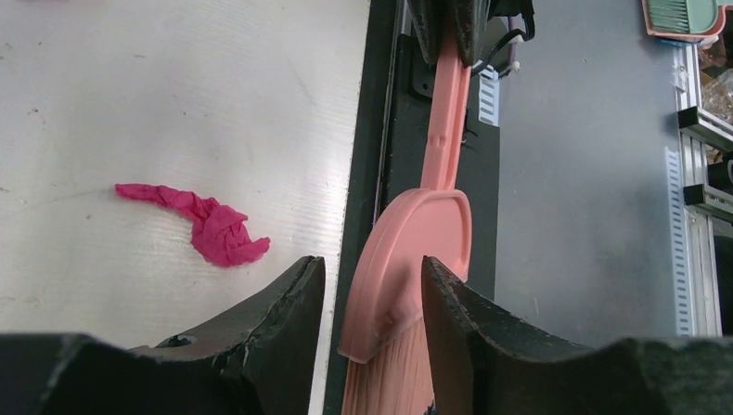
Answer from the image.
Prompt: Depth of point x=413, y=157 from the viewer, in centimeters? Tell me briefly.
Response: Point x=413, y=157 sits 37.9 centimeters from the camera.

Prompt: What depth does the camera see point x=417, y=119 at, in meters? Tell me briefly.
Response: Measured from the camera, point x=417, y=119 is 0.390 meters away.

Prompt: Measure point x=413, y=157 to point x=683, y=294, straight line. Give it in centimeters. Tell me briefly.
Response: Point x=413, y=157 and point x=683, y=294 are 46.3 centimeters apart.

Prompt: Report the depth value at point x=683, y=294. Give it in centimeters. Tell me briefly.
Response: Point x=683, y=294 has a depth from the camera of 54.3 centimeters.

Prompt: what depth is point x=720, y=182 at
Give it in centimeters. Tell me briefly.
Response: Point x=720, y=182 has a depth from the camera of 63.8 centimeters.

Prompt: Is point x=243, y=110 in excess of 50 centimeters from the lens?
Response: no

